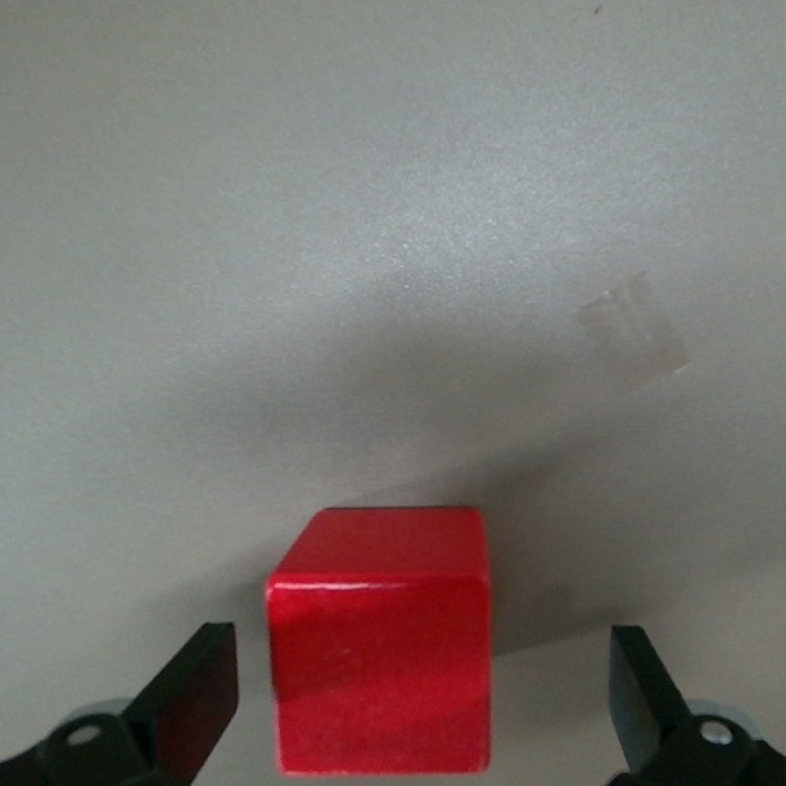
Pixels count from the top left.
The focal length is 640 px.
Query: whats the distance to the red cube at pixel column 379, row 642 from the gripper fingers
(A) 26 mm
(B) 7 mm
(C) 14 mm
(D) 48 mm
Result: A
